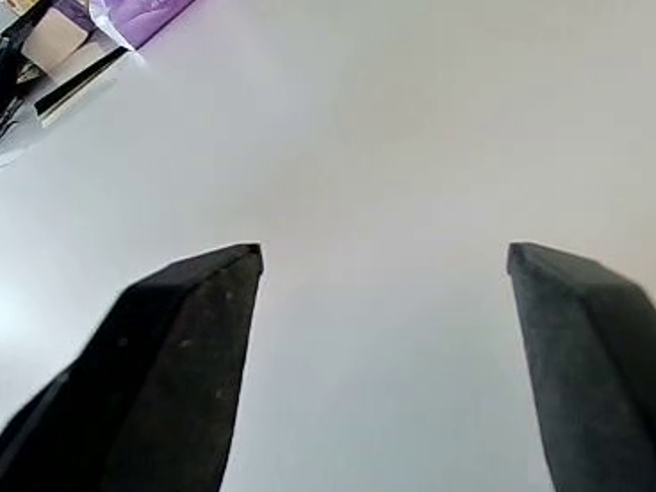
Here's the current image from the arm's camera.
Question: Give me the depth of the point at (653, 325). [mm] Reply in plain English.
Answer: The depth of the point at (653, 325) is 62 millimeters.

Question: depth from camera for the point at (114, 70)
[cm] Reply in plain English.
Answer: Along the camera's viewing axis, the point at (114, 70) is 56.1 centimeters out.

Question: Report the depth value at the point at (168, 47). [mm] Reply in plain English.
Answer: The z-distance from the camera to the point at (168, 47) is 495 millimeters.

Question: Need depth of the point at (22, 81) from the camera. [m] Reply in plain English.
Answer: Looking through the camera, the point at (22, 81) is about 0.916 meters away.

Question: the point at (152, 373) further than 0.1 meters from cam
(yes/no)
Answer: No.

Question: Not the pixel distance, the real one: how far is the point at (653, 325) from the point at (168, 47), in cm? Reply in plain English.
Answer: The estimated distance from the point at (168, 47) to the point at (653, 325) is 50.4 centimeters.

